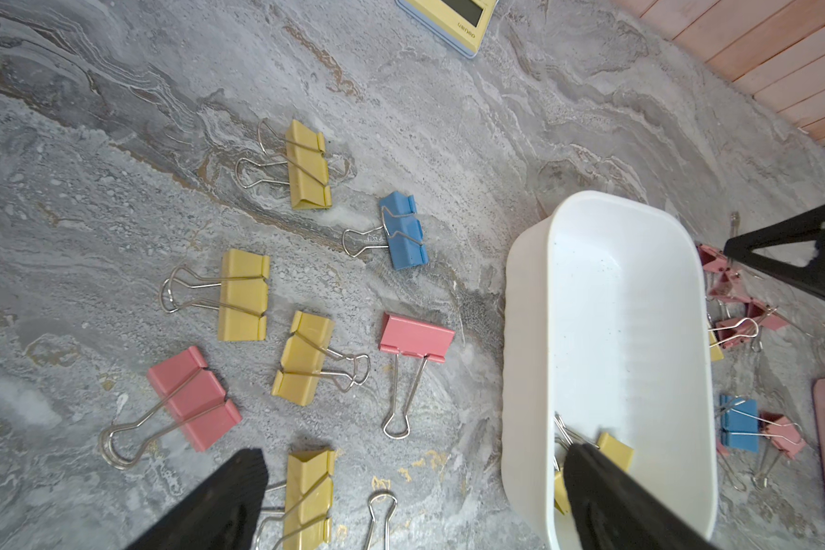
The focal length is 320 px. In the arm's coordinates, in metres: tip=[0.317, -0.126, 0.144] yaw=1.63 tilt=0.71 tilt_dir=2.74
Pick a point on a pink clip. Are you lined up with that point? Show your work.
Pink clip: at (411, 337)
Spot straight below the gripper: (345, 385)
Offset right in the image ≈ 0.042 m
Offset up in the image ≈ 0.030 m
Image right, in the arm's axes = (cos(yaw), sin(yaw)) = (cos(1.63), sin(1.63)) = (-0.059, 0.998)
Image up, in the arm's axes = (-sin(yaw), cos(yaw)) = (-0.998, -0.059)
Move = offset right × image right + offset up × image up = 0.042 × (-0.059, 0.998) + 0.030 × (-0.998, -0.059) = (-0.032, 0.040) m
New position = tip + move = (0.317, -0.126) + (-0.032, 0.040) = (0.285, -0.086) m
Distance to move = √((-0.032)² + 0.040²) = 0.051 m
Lined up (within 0.02 m)? 0.051 ≥ 0.02, so no
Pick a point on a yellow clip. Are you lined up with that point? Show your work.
Yellow clip: at (301, 359)
Spot straight below the gripper: (345, 385)
Offset right in the image ≈ -0.030 m
Offset up in the image ≈ 0.018 m
Image right, in the arm's axes = (cos(yaw), sin(yaw)) = (cos(1.63), sin(1.63)) = (-0.059, 0.998)
Image up, in the arm's axes = (-sin(yaw), cos(yaw)) = (-0.998, -0.059)
Move = offset right × image right + offset up × image up = -0.030 × (-0.059, 0.998) + 0.018 × (-0.998, -0.059) = (-0.016, -0.031) m
New position = tip + move = (0.317, -0.126) + (-0.016, -0.031) = (0.301, -0.157) m
Distance to move = √((-0.016)² + (-0.031)²) = 0.035 m
Lined up (within 0.02 m)? 0.035 ≥ 0.02, so no
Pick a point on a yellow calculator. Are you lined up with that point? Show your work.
Yellow calculator: at (453, 10)
Spot straight below the gripper: (345, 385)
Offset right in the image ≈ 0.076 m
Offset up in the image ≈ 0.280 m
Image right, in the arm's axes = (cos(yaw), sin(yaw)) = (cos(1.63), sin(1.63)) = (-0.059, 0.998)
Image up, in the arm's axes = (-sin(yaw), cos(yaw)) = (-0.998, -0.059)
Move = offset right × image right + offset up × image up = 0.076 × (-0.059, 0.998) + 0.280 × (-0.998, -0.059) = (-0.284, 0.059) m
New position = tip + move = (0.317, -0.126) + (-0.284, 0.059) = (0.033, -0.067) m
Distance to move = √((-0.284)² + 0.059²) = 0.290 m
Lined up (within 0.02 m)? 0.290 ≥ 0.02, so no
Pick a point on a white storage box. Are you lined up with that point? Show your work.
White storage box: at (608, 355)
Spot straight below the gripper: (345, 385)
Offset right in the image ≈ 0.238 m
Offset up in the image ≈ 0.012 m
Image right, in the arm's axes = (cos(yaw), sin(yaw)) = (cos(1.63), sin(1.63)) = (-0.059, 0.998)
Image up, in the arm's axes = (-sin(yaw), cos(yaw)) = (-0.998, -0.059)
Move = offset right × image right + offset up × image up = 0.238 × (-0.059, 0.998) + 0.012 × (-0.998, -0.059) = (-0.026, 0.237) m
New position = tip + move = (0.317, -0.126) + (-0.026, 0.237) = (0.291, 0.111) m
Distance to move = √((-0.026)² + 0.237²) = 0.238 m
Lined up (within 0.02 m)? 0.238 ≥ 0.02, so no
